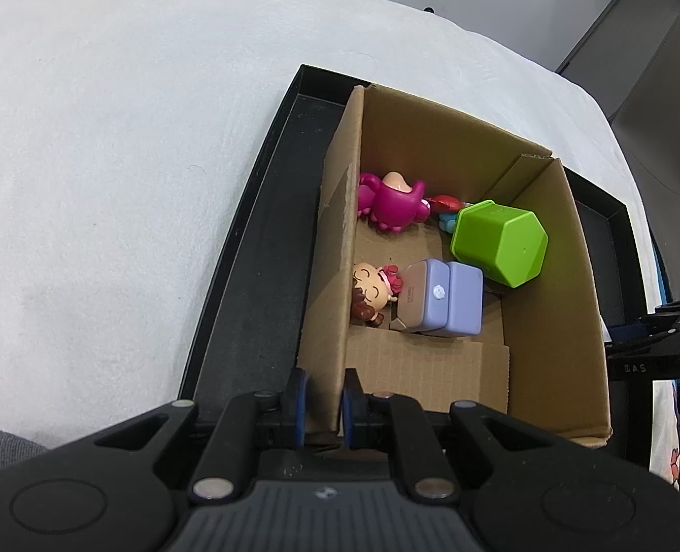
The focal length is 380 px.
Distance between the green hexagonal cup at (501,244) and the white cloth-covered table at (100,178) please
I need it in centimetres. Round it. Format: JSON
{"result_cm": 29}
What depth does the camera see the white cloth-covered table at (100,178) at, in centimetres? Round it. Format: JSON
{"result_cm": 24}
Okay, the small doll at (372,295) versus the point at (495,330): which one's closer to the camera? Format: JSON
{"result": "small doll at (372,295)"}
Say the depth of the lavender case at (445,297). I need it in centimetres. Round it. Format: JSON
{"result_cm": 21}
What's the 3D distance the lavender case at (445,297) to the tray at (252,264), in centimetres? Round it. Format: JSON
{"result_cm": 12}
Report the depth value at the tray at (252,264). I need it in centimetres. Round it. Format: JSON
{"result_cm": 24}
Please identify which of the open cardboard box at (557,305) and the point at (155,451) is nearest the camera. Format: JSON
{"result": "point at (155,451)"}
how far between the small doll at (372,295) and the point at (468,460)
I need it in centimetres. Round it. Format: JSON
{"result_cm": 15}
